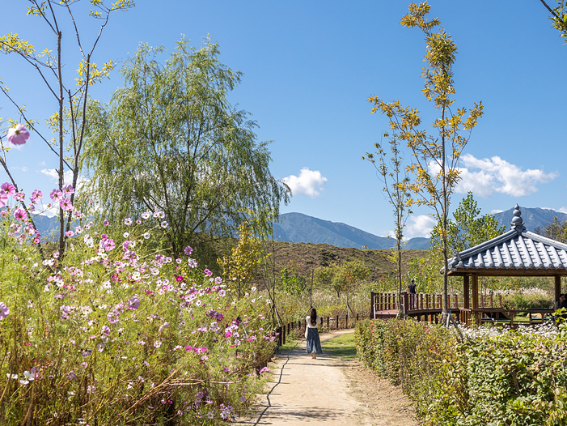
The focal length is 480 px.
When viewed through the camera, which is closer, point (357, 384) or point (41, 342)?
point (41, 342)

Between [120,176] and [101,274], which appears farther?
[120,176]

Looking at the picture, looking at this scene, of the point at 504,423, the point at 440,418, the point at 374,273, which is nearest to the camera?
the point at 504,423

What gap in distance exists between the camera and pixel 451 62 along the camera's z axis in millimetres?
9139

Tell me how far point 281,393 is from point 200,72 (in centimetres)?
869

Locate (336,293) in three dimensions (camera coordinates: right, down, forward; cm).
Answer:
(338, 506, 3029)

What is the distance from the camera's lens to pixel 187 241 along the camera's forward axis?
12.1m

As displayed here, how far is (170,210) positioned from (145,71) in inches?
153

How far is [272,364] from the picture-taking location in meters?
11.2

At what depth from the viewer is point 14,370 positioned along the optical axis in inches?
99.1

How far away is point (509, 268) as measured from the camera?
388 inches

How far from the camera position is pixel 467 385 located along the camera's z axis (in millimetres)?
3805

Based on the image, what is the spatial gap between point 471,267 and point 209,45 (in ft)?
29.6

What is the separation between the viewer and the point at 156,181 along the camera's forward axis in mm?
12342

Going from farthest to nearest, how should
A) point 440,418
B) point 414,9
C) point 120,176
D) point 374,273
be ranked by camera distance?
point 374,273
point 120,176
point 414,9
point 440,418

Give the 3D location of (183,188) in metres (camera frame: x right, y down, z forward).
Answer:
(-2.52, -0.63, 12.36)

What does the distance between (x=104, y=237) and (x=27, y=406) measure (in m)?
1.51

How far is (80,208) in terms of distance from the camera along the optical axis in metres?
12.4

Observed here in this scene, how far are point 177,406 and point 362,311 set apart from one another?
21741mm

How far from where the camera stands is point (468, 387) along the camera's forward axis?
377 centimetres

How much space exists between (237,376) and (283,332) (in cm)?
993

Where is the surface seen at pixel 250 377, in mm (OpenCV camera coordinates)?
(-494, 2489, 7384)
